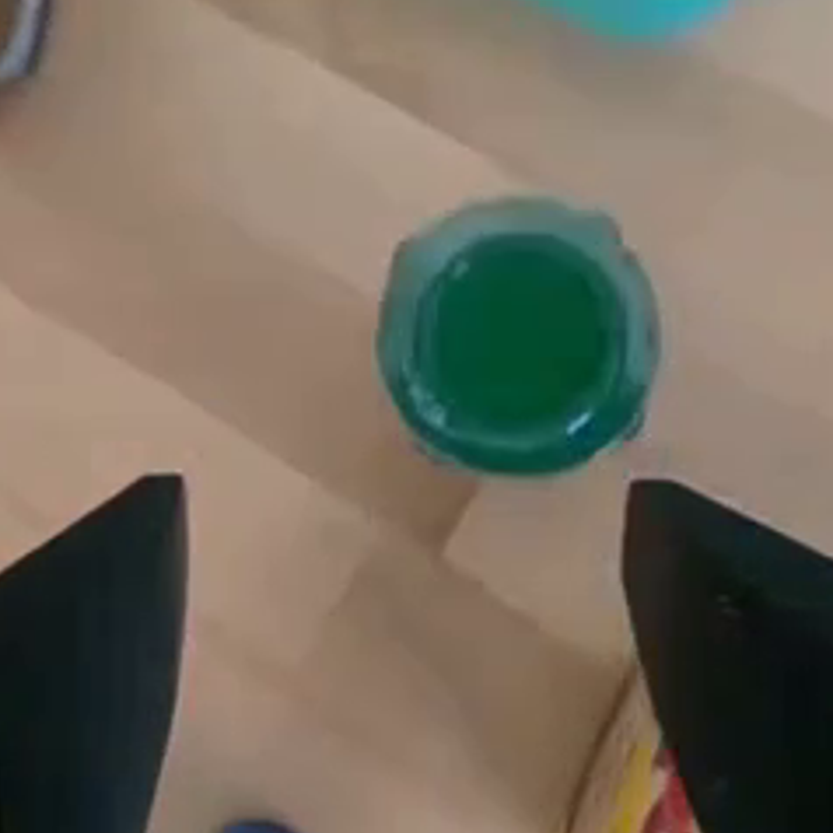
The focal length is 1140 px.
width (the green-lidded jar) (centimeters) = 4.4
